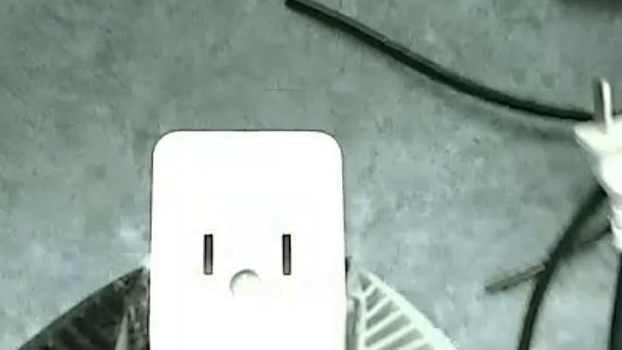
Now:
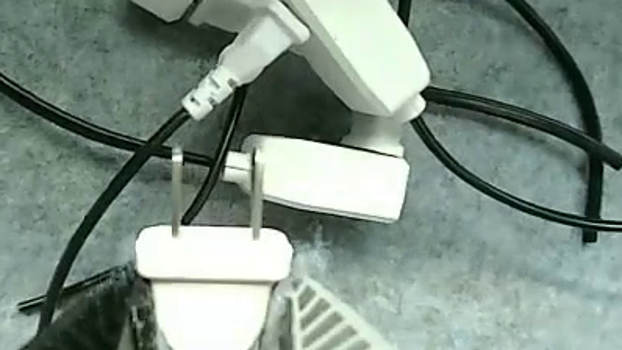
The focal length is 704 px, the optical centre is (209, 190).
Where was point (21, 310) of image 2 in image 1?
[488, 291]
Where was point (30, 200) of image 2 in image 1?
[483, 186]
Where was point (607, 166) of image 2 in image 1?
out of view
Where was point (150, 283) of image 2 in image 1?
moved
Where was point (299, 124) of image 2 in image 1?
out of view
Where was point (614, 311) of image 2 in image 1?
out of view
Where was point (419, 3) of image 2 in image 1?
out of view
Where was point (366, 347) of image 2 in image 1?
on the gripper
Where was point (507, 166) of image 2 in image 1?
out of view
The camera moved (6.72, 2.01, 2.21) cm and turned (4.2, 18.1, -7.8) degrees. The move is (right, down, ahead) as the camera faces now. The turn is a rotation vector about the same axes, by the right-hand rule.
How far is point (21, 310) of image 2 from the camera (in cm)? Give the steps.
In image 1: (488, 291)
Lens distortion: small
Without the rotation = (488, 291) rotated by (-4.2, -18.1, 7.8) degrees = (237, 357)
Parallax in x = 237 - 21 = 216 px
Pixels from centre = 237 - 209 = 28 px
Depth = (focal length * move right - pixels from centre * move ahead) / parallax = (704 * 6.72 - 28 * 2.21) / 216 = (4730.88 - 61.88) / 216 = 4669 / 216 = 21.6 cm
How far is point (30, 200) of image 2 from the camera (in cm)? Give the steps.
In image 1: (483, 186)
Lens distortion: small
Without the rotation = (483, 186) rotated by (-4.2, -18.1, 7.8) degrees = (244, 257)
Parallax in x = 244 - 30 = 214 px
Pixels from centre = 244 - 209 = 35 px
Depth = (focal length * move right - pixels from centre * move ahead) / parallax = (704 * 6.72 - 35 * 2.21) / 214 = (4730.88 - 77.35) / 214 = 4653.53 / 214 = 21.7 cm
